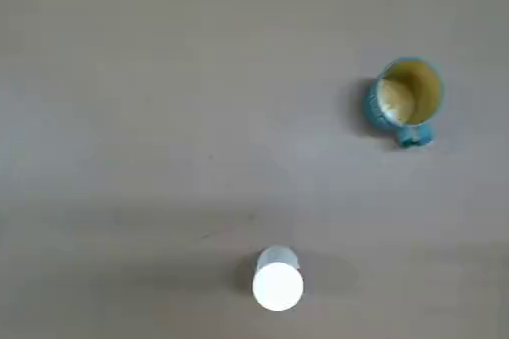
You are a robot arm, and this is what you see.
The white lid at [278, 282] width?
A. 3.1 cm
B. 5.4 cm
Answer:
B
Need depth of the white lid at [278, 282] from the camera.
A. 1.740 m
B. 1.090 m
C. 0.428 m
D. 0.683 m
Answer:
C
